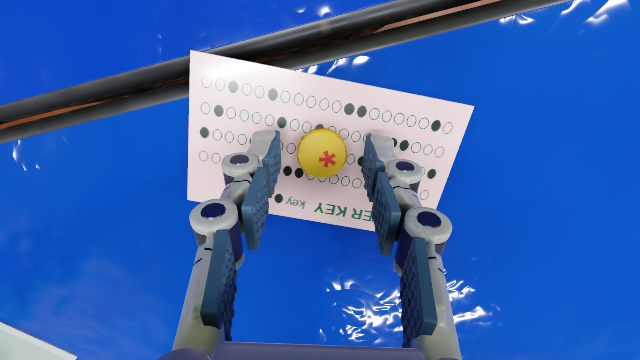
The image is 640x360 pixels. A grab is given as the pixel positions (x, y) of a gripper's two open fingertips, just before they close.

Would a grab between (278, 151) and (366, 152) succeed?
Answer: Yes

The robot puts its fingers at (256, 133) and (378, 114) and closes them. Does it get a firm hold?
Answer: No

